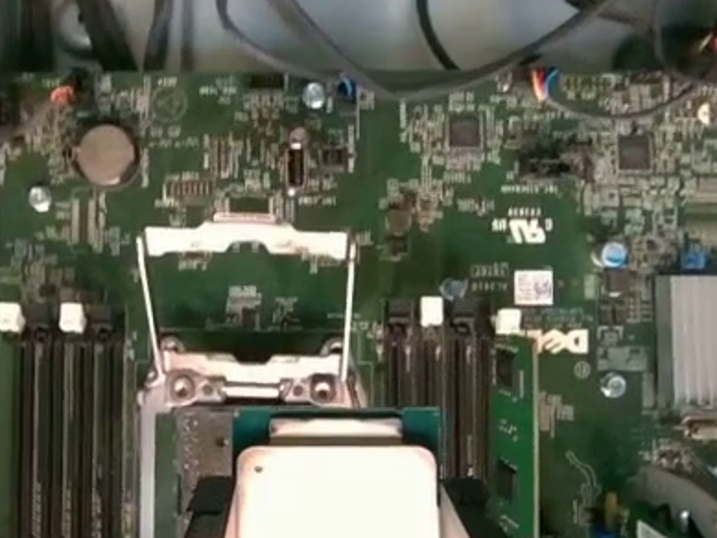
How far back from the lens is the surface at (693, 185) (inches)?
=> 10.2 in
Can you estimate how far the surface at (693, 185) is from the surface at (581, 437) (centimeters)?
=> 9.4 cm
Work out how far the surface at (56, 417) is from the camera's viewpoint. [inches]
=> 9.5 in
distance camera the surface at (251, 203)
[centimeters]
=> 24.8 cm
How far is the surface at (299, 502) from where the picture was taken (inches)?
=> 6.1 in
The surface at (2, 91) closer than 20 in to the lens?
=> yes
